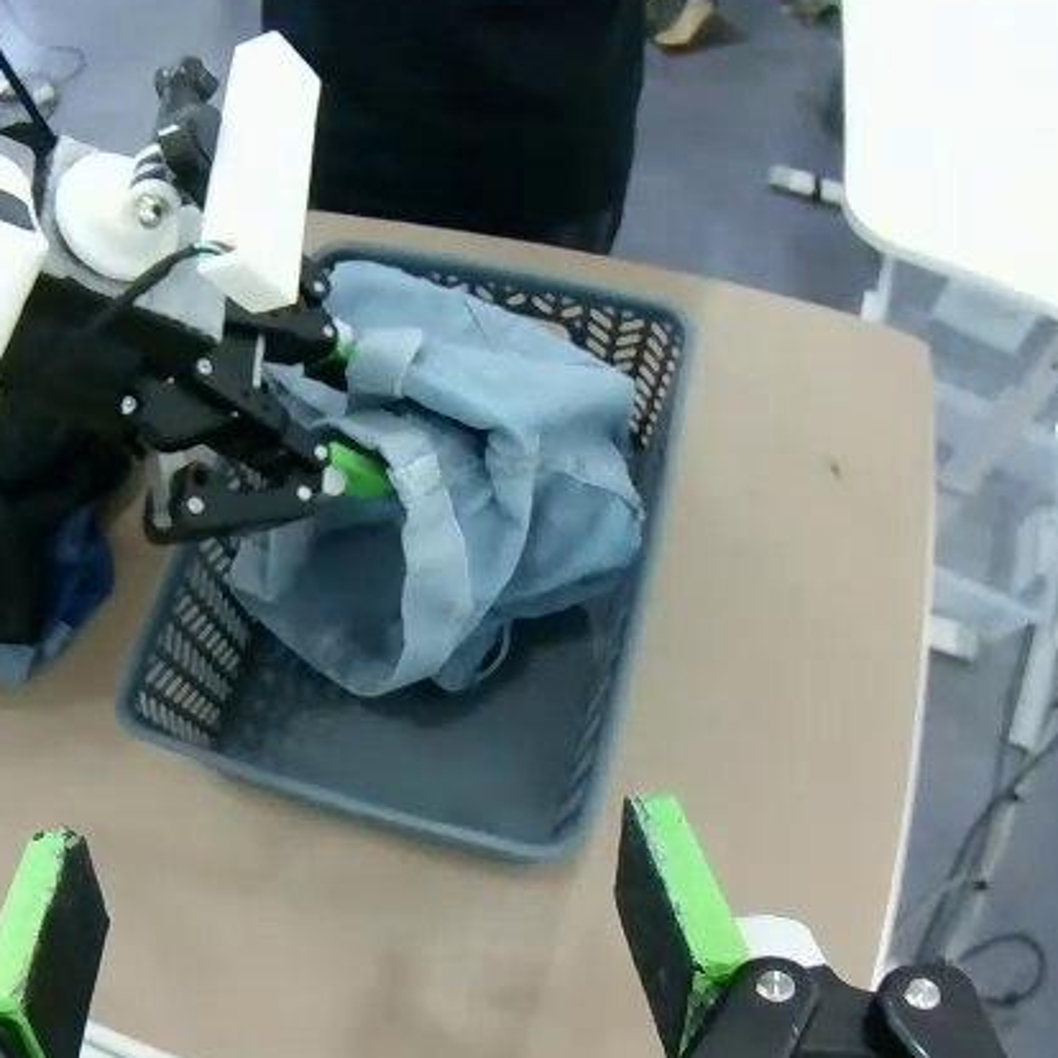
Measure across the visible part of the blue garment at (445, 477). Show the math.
True size ≈ 21.5 cm
Endpoints: (352, 691), (516, 317)
Size in pixels = √((516 − 352)² + (691 − 317)²) = 408 px
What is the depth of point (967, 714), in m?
1.37
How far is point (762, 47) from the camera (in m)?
2.06
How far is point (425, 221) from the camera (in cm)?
81.5
